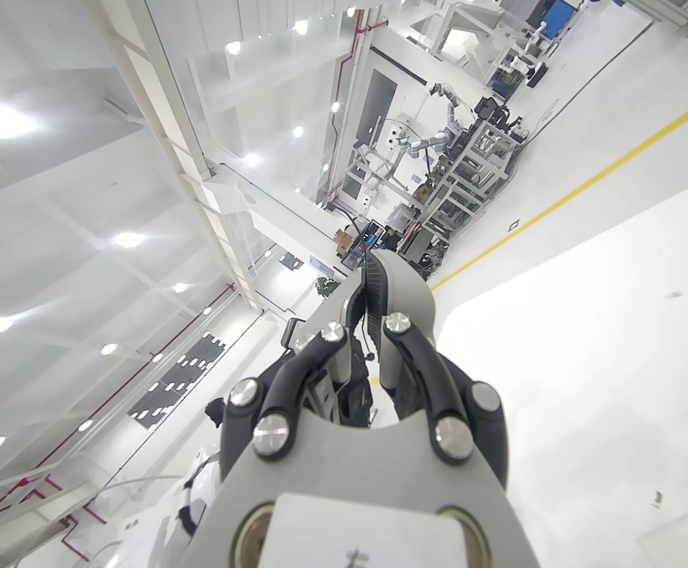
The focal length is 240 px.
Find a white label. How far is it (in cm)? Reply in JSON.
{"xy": [312, 531], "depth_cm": 4.6}
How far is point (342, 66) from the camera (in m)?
4.560
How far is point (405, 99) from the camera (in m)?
5.063
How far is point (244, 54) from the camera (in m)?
2.974
